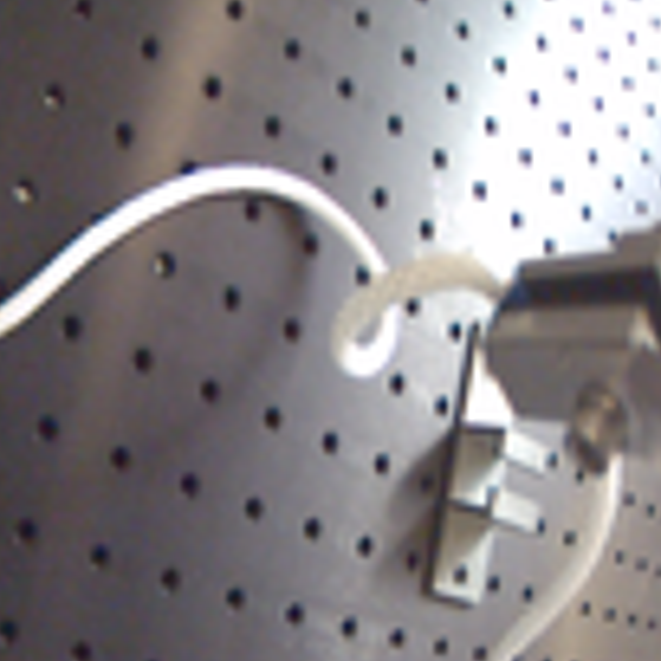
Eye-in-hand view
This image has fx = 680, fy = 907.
**Question:** At which pixel can you see any fixture, and how far away, in cm?
**Answer:** [476, 515], 26 cm

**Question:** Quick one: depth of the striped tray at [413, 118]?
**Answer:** I can't find the striped tray in this picture.

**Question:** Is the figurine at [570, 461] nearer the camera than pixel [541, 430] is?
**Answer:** I can't answer that: there isn't a figurine in the photo.

